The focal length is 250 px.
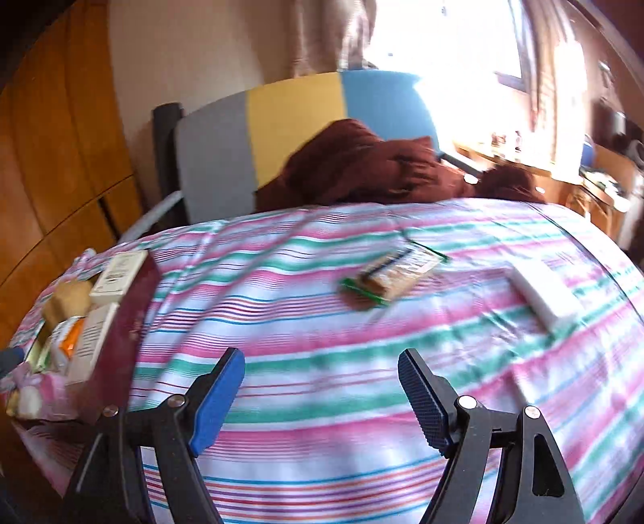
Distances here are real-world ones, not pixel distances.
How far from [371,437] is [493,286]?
210mm

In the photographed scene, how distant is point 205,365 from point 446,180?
1.588ft

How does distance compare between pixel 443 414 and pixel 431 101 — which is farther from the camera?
pixel 431 101

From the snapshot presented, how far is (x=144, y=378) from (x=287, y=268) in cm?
20.5

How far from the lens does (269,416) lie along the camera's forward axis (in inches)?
6.25

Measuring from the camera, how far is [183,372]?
0.186m

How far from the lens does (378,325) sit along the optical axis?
0.717 ft

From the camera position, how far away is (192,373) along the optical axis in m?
0.189

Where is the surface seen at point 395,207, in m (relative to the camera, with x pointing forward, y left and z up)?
(0.396, -0.127, 0.129)

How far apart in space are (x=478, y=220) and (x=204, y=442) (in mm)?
439

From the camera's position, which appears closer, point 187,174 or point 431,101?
point 431,101

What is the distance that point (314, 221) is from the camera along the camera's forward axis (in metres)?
0.369

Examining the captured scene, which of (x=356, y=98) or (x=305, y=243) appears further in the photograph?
(x=356, y=98)

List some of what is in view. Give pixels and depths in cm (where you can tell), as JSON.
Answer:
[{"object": "white flat box", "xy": [541, 292]}, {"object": "green-edged snack packet", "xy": [393, 272], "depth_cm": 24.7}, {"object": "striped cloth", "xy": [330, 387], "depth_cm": 17.6}]

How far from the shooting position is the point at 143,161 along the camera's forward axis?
1.063m

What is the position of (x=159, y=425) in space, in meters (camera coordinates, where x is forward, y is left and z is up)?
(0.054, 0.049, -0.043)

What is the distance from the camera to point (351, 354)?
19.7 cm

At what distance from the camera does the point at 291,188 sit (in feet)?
1.564
